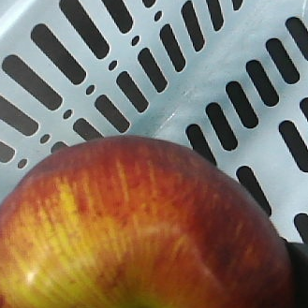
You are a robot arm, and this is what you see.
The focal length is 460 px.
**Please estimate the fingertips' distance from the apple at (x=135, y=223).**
approx 1.5 inches

